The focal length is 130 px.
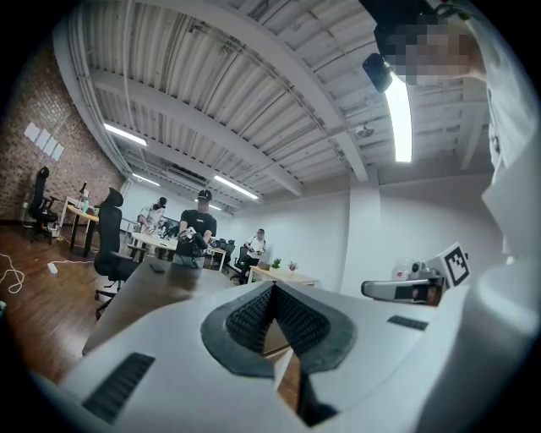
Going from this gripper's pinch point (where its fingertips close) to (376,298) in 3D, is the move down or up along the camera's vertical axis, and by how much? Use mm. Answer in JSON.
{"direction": "down", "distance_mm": 67}

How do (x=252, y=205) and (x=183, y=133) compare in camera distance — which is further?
(x=252, y=205)

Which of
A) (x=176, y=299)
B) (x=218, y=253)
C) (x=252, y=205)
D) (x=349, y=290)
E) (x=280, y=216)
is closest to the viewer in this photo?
(x=176, y=299)

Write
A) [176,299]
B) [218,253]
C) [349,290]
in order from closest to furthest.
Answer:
[176,299], [349,290], [218,253]

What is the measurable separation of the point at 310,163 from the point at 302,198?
3.243 feet

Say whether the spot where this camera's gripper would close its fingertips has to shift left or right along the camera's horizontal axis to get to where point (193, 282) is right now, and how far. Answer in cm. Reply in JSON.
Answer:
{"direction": "left", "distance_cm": 59.4}

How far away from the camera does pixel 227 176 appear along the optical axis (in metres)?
3.74

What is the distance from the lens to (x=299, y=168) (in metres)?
2.78

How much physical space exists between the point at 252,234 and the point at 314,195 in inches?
98.45

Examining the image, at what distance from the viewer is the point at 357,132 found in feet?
3.54

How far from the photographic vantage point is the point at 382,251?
5.304 ft

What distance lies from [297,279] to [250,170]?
2747mm

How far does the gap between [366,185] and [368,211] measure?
0.51 meters

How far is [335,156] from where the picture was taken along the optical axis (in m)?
2.13

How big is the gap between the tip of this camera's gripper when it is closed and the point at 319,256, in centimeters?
266.6

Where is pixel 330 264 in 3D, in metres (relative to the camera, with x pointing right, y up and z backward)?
(1.141, -0.910, -2.250)

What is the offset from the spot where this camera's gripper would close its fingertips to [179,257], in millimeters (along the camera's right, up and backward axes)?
(-1012, -388, -1076)

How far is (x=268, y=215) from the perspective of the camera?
13.442 feet

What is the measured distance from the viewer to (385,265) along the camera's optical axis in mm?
1528

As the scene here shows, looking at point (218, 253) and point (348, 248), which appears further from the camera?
point (218, 253)

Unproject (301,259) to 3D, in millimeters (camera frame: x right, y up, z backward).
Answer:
(672, -954, -2773)

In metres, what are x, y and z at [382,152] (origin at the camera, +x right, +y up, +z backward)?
(1.898, 1.107, -1.640)

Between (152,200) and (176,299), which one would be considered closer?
(176,299)

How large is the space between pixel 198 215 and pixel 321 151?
2280mm

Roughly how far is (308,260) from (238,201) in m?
4.12

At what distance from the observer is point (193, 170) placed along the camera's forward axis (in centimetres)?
312.7

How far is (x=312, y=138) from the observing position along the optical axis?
1.90m
